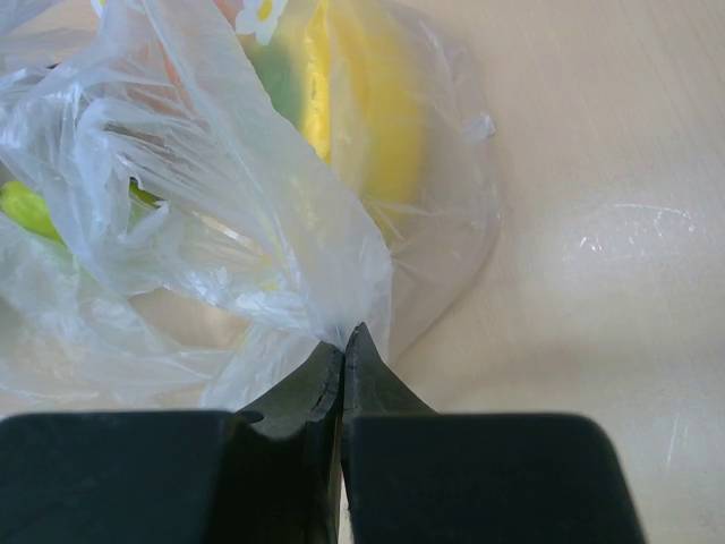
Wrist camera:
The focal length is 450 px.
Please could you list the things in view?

Plastic bag, yellow and green items, gripper jaws, pale surface.

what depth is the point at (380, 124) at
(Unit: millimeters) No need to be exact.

About 244 mm.

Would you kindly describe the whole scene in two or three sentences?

A crinkled, see-through plastic bag lies on a light beige surface, with yellow and green items visible through it. The dark jaws of a gripper reach in from the bottom edge, with their tips at the bag. The right side of the surface is mostly empty, with a few light scuff marks.

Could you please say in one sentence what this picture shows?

A dark two-fingered gripper is at a translucent plastic bag with colourful items inside, on a pale surface.

